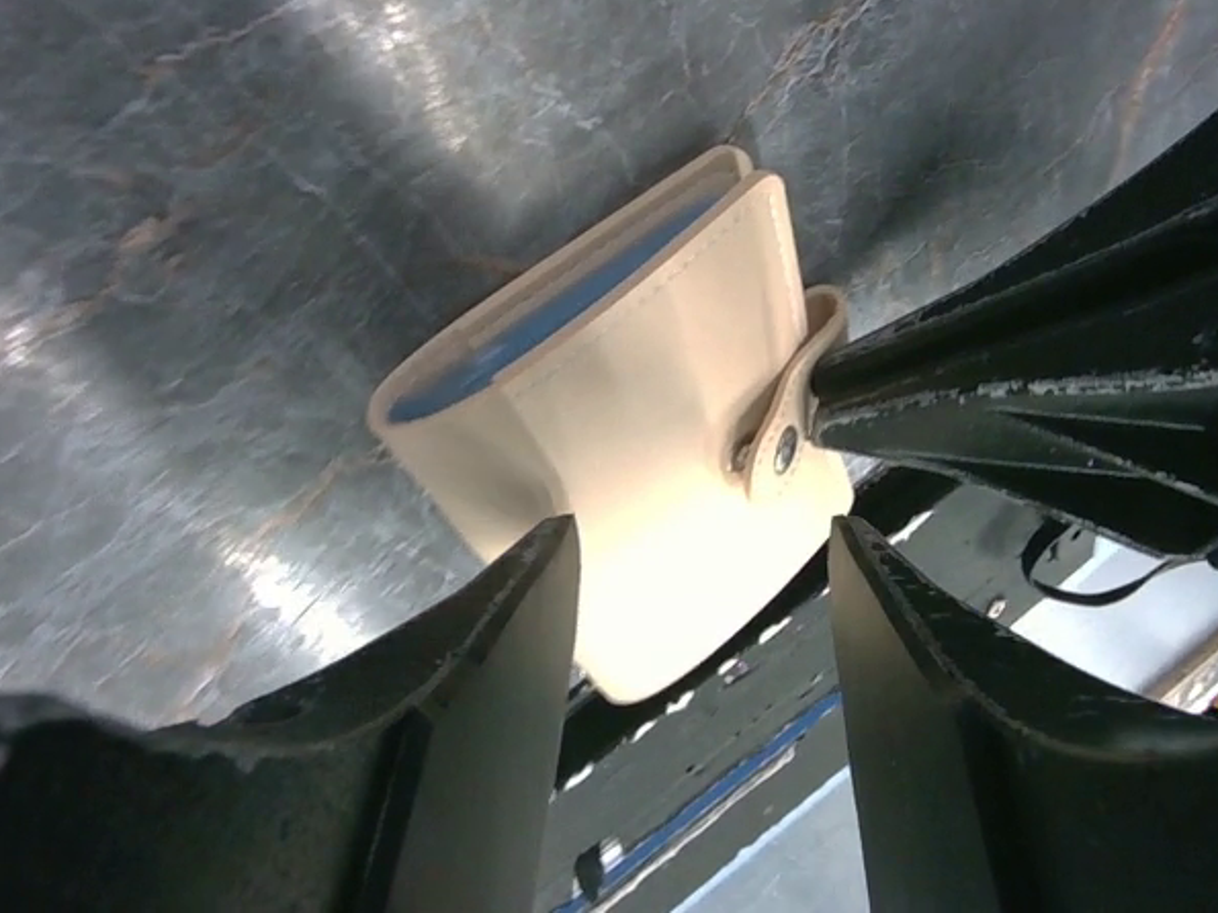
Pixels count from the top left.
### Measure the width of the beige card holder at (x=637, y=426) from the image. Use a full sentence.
In reality, the beige card holder at (x=637, y=426) is 0.084 m wide.

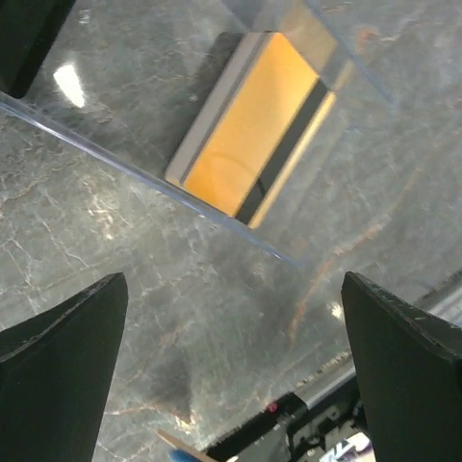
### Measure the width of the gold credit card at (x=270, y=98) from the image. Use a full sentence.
In reality, the gold credit card at (x=270, y=98) is 0.058 m wide.

